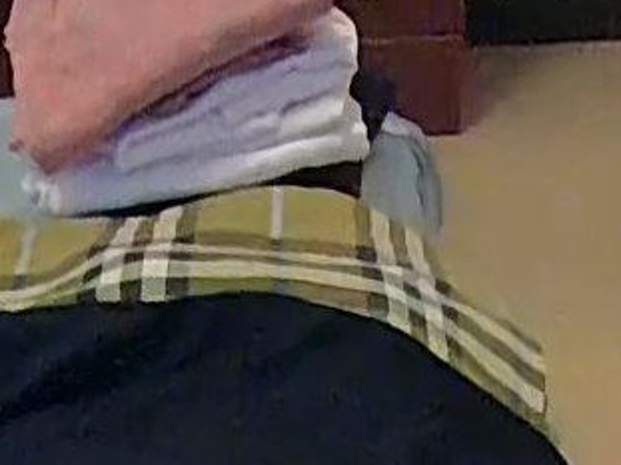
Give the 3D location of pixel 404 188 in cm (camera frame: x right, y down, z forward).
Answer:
(8.5, -4.0, 105.0)

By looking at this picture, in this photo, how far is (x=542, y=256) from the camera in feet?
4.518

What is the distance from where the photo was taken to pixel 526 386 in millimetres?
804

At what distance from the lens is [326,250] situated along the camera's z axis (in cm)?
80.5

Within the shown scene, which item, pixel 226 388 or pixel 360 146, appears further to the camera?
pixel 360 146

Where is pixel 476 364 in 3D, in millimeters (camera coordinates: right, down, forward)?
(111, 89, 777)

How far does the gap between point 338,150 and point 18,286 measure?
0.259 m

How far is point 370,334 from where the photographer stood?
67.9cm

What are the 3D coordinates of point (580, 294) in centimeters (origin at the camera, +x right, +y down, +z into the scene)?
(34.1, 7.9, 148.0)

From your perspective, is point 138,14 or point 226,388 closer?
point 226,388

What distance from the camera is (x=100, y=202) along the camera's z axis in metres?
0.898

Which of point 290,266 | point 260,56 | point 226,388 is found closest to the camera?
point 226,388

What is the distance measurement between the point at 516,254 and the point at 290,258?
2.035 feet

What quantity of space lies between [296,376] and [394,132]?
1.549ft

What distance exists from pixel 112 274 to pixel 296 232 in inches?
5.38

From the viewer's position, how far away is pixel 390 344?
681 millimetres

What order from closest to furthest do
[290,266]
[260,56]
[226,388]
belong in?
[226,388] < [290,266] < [260,56]

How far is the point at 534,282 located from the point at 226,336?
0.809 meters

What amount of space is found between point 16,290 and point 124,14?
23.6 cm

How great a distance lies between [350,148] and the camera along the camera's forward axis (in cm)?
87.1

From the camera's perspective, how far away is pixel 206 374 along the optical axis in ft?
2.030

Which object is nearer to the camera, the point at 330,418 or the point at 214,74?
the point at 330,418

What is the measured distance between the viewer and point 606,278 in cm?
150.9
